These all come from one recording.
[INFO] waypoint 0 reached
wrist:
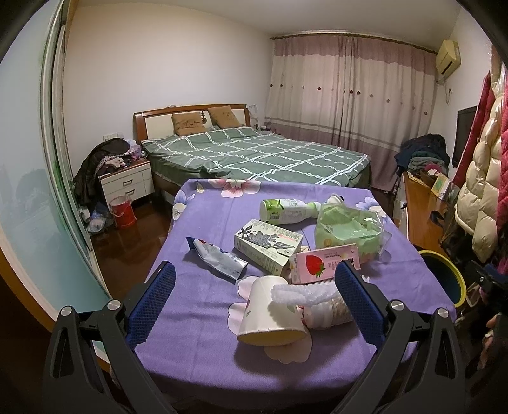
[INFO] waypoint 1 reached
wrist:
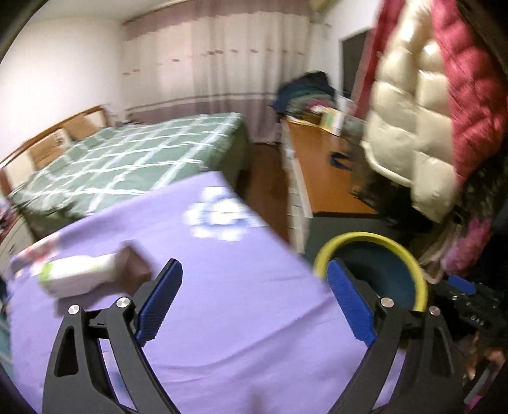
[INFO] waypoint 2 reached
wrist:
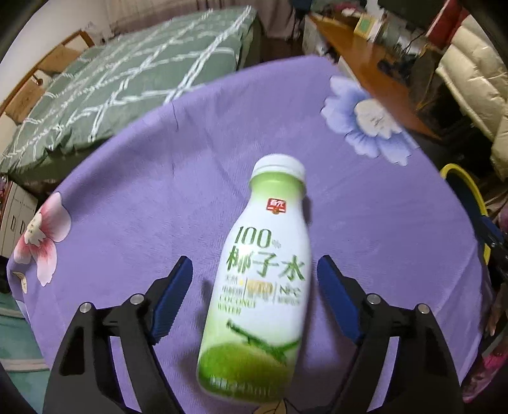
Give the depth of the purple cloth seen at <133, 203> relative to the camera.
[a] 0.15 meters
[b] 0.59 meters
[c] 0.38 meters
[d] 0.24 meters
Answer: [a]
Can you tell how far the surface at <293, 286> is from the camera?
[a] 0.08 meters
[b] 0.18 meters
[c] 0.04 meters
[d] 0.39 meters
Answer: [a]
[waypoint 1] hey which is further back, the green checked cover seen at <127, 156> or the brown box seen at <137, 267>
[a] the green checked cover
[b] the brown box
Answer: [a]
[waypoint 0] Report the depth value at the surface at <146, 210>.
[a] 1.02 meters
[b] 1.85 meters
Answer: [b]
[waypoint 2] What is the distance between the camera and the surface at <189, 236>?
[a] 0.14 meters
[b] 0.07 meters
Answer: [a]
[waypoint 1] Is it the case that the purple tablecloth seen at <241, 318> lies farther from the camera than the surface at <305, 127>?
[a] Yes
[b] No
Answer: [b]
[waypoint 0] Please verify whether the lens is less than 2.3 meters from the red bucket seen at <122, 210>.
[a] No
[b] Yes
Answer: [b]
